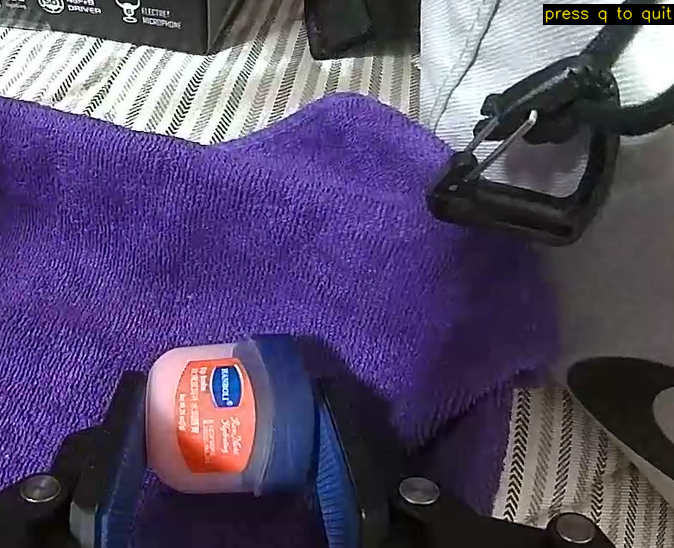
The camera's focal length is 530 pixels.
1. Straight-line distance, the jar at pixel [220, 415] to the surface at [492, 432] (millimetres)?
~56 millimeters
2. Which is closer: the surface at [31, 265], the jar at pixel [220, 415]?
The jar at pixel [220, 415]
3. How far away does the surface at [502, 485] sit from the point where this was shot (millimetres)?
~135 millimeters
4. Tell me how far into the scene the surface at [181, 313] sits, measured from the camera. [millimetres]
~128 millimeters
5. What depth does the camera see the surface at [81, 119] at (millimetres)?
~116 millimeters
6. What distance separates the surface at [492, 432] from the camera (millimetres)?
~102 millimeters
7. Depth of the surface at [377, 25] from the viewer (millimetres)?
~190 millimeters
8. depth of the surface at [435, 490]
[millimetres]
~79 millimeters
